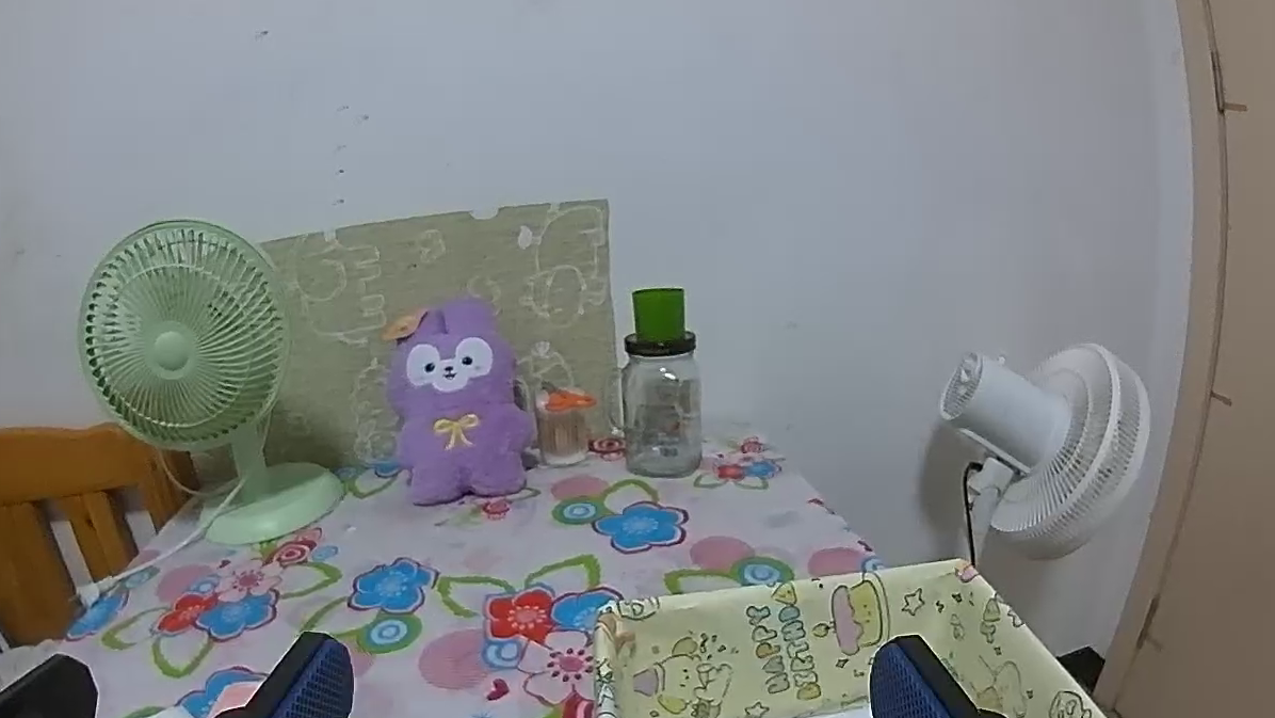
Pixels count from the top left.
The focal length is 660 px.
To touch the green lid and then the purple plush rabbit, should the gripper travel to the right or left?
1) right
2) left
2)

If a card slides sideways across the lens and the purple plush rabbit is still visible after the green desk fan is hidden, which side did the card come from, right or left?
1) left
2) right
1)

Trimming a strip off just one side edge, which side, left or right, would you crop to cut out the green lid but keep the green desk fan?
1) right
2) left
1)

